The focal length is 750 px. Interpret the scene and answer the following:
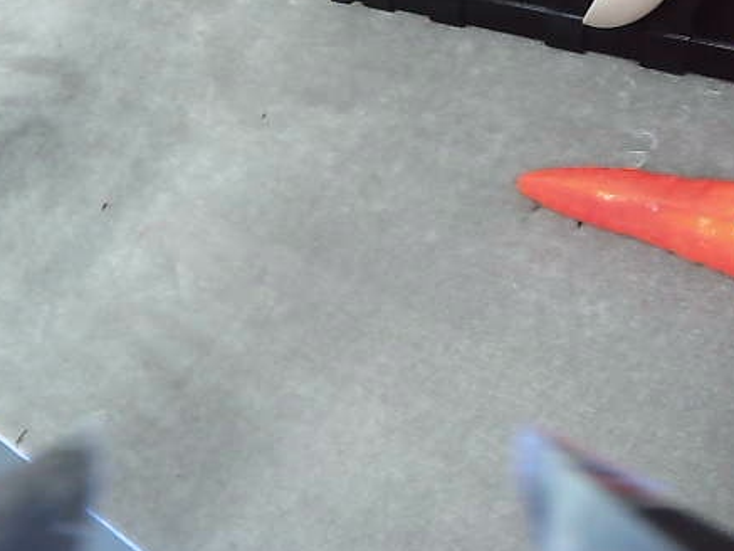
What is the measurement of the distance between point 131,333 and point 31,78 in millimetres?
263

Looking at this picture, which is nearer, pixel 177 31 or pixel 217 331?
pixel 217 331

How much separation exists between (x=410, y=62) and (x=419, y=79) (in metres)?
0.015

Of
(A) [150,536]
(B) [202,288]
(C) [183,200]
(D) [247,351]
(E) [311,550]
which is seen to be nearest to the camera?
(E) [311,550]

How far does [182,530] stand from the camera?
1.216 ft

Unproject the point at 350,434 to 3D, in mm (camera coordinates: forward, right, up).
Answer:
(371, -8, -78)

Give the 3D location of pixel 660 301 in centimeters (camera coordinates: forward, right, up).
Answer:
(36.2, 13.5, -1.2)

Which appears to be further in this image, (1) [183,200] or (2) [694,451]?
(1) [183,200]

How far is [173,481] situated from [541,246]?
0.735 feet

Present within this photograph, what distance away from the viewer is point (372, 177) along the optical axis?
440mm

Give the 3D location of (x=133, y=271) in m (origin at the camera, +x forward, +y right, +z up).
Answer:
(0.456, -0.143, 0.003)

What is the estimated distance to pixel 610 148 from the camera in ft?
1.340

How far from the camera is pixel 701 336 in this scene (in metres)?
0.349

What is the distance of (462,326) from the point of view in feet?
1.254

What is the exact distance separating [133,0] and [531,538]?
485mm

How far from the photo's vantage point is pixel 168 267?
1.476ft

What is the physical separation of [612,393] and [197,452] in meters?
0.206

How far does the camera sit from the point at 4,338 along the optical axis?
18.12 inches

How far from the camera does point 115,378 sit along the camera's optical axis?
0.423 m

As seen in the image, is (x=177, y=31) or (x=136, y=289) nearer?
(x=136, y=289)

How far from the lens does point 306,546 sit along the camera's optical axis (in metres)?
0.351

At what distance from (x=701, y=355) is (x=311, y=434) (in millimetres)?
183

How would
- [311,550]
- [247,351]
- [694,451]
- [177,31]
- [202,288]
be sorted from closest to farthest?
1. [694,451]
2. [311,550]
3. [247,351]
4. [202,288]
5. [177,31]
